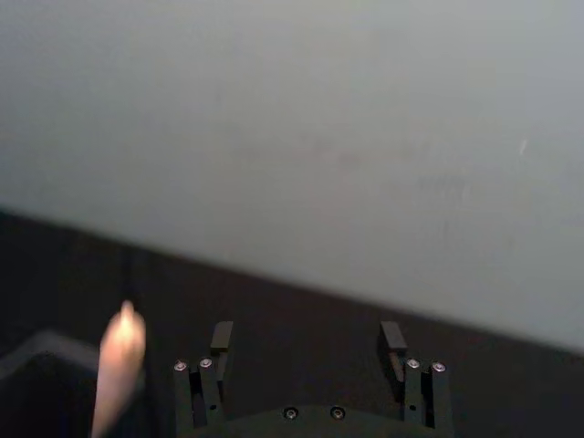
From where this photo was taken, how far away is the surface at (52, 143)?
=> 48.9 centimetres
If you measured from the camera, would the surface at (50, 58) or the surface at (426, 45) be closer?
=> The surface at (426, 45)
Which object, the surface at (59, 283) or the surface at (415, 110), has more distance to the camera?
=> The surface at (59, 283)
What's the depth of the surface at (572, 122) in this frame?
=> 30.9 centimetres
Guess how far the surface at (486, 335) is from the lens.
=> 38.3 centimetres
